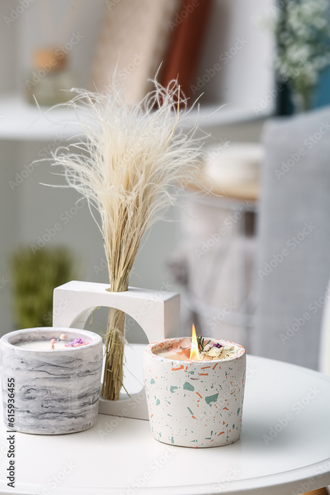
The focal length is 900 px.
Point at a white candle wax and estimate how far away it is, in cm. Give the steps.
Position in the image: (203, 355)
Opposite edges: (155, 352), (237, 351)
Apparent span = √((237 - 155)² + (352 - 351)²) = 82 px
True span ≈ 6.9 cm
Distance = focal length × true span / apparent span = 900 × 6.9 / 82 = 75.7 cm
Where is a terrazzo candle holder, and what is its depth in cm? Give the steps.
Position in the image: (194, 397)
Opposite edges: (143, 370), (241, 421)
Apparent span = √((241 - 143)² + (421 - 370)²) = 110 px
True span ≈ 9.0 cm
Distance = focal length × true span / apparent span = 900 × 9.0 / 110 = 73.6 cm
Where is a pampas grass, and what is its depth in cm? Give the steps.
Position in the image: (127, 181)
Opposite edges: (108, 397), (155, 82)
Apparent span = √((155 - 108)² + (397 - 82)²) = 318 px
True span ≈ 27.9 cm
Distance = focal length × true span / apparent span = 900 × 27.9 / 318 = 79.0 cm
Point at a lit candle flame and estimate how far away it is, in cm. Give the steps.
Position in the image: (194, 347)
Opposite edges: (193, 324), (194, 360)
Apparent span = √((194 - 193)² + (360 - 324)²) = 36 px
True span ≈ 3.0 cm
Distance = focal length × true span / apparent span = 900 × 3.0 / 36 = 75.0 cm
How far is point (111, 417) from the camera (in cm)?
80.2
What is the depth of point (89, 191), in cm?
79.6
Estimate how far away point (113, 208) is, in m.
0.78
